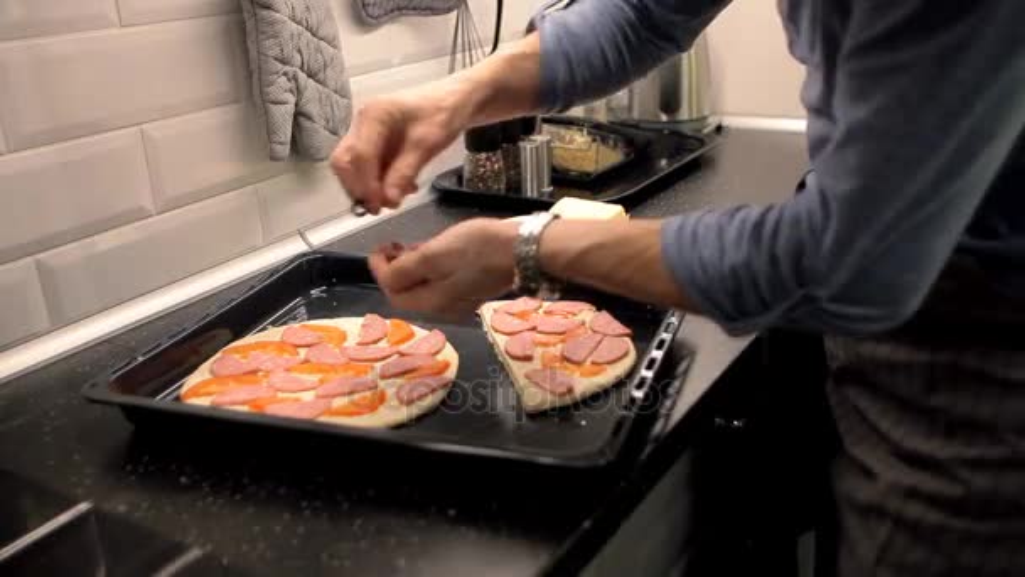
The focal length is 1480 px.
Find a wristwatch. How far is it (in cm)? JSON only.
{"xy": [533, 258], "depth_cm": 106.3}
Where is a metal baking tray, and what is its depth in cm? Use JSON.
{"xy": [467, 399], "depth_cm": 119.6}
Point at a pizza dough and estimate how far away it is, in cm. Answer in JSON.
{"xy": [363, 397], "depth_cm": 117.8}
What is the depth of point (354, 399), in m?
1.177
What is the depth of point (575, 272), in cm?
105.1
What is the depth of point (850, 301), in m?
0.964
